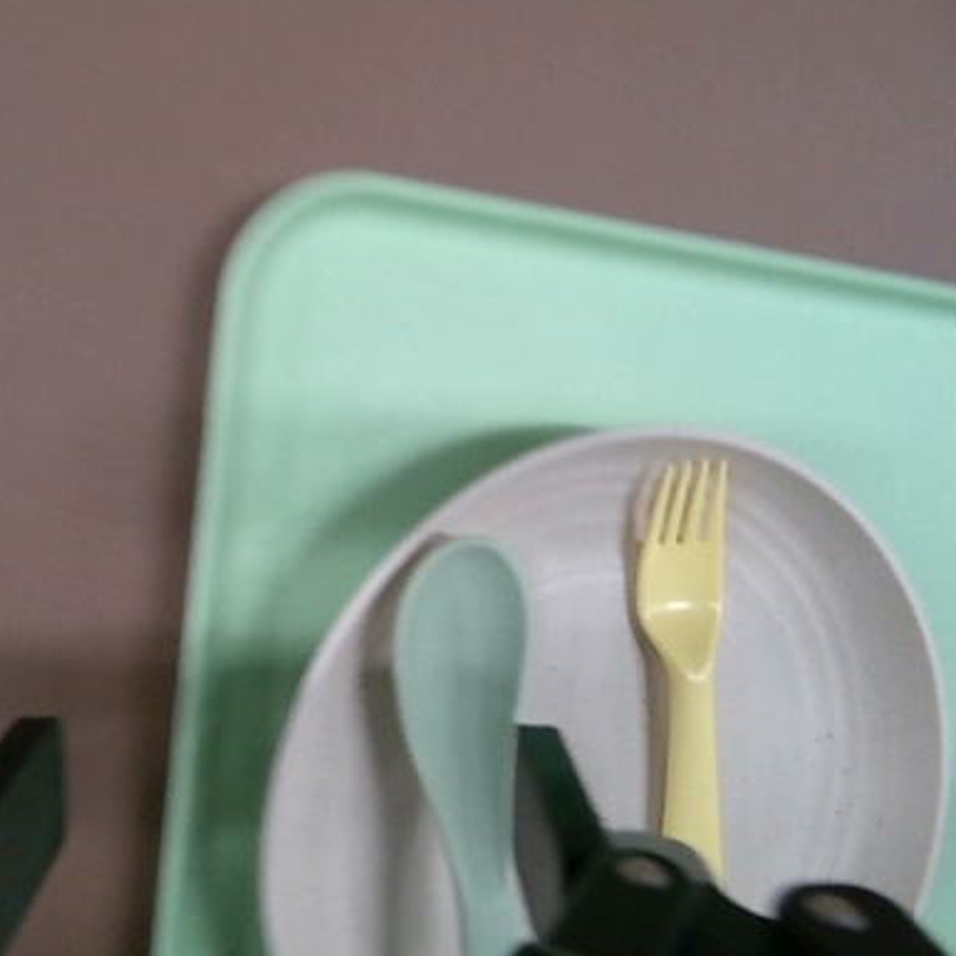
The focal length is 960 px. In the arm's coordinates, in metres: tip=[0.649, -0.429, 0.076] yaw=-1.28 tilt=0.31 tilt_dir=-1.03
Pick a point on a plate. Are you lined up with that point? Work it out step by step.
Plate: at (830, 707)
Where the gripper would land: (218, 688)
Offset right in the picture ≈ 0.173 m
Offset up in the picture ≈ -0.021 m
Picture right, in the arm's axes = (cos(yaw), sin(yaw)) = (cos(-1.28), sin(-1.28)) = (0.287, -0.958)
Picture up, in the arm's axes = (-sin(yaw), cos(yaw)) = (0.958, 0.287)
Move = offset right * picture right + offset up * picture up = 0.173 * (0.287, -0.958) + (-0.021) * (0.958, 0.287) = (0.030, -0.172) m
Target = tip + move = (0.649, -0.429) + (0.030, -0.172) = (0.679, -0.601) m
Distance to move = sqrt(0.030^2 + (-0.172)^2) = 0.175 m
Lined up (within 0.02 m)? 0.175 >= 0.02, so no
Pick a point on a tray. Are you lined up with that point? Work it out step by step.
Tray: at (414, 335)
Where the gripper would land: (218, 688)
Offset right in the picture ≈ 0.052 m
Offset up in the picture ≈ 0.086 m
Picture right, in the arm's axes = (cos(yaw), sin(yaw)) = (cos(-1.28), sin(-1.28)) = (0.287, -0.958)
Picture up, in the arm's axes = (-sin(yaw), cos(yaw)) = (0.958, 0.287)
Move = offset right * picture right + offset up * picture up = 0.052 * (0.287, -0.958) + 0.086 * (0.958, 0.287) = (0.097, -0.025) m
Target = tip + move = (0.649, -0.429) + (0.097, -0.025) = (0.746, -0.454) m
Distance to move = sqrt(0.097^2 + (-0.025)^2) = 0.100 m
Lined up (within 0.02 m)? 0.100 >= 0.02, so no
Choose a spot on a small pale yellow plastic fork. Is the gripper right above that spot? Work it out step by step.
Small pale yellow plastic fork: at (677, 568)
Where the gripper would land: (218, 688)
Offset right in the picture ≈ 0.121 m
Offset up in the picture ≈ 0.023 m
Picture right, in the arm's axes = (cos(yaw), sin(yaw)) = (cos(-1.28), sin(-1.28)) = (0.287, -0.958)
Picture up, in the arm's axes = (-sin(yaw), cos(yaw)) = (0.958, 0.287)
Move = offset right * picture right + offset up * picture up = 0.121 * (0.287, -0.958) + 0.023 * (0.958, 0.287) = (0.057, -0.109) m
Target = tip + move = (0.649, -0.429) + (0.057, -0.109) = (0.706, -0.538) m
Distance to move = sqrt(0.057^2 + (-0.109)^2) = 0.123 m
Lined up (within 0.02 m)? 0.123 >= 0.02, so no
